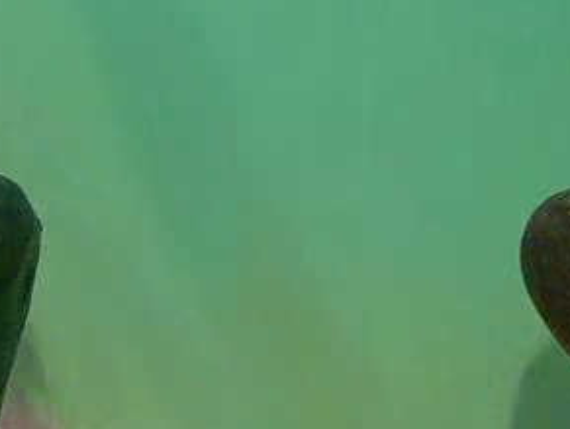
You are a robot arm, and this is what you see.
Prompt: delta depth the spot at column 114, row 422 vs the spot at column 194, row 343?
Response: My estimate is 81 millimetres.

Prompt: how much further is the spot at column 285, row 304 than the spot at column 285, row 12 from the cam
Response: The gap is 46 millimetres.

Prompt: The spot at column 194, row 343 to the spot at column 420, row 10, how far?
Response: Approximately 134 millimetres.

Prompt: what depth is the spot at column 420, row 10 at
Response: It's 126 millimetres away.

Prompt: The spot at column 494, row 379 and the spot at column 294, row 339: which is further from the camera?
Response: I'd go with the spot at column 294, row 339.

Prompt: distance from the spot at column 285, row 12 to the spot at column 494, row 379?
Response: Around 80 millimetres, point to point.

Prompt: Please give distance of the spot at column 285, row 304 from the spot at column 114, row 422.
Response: I get 150 millimetres.

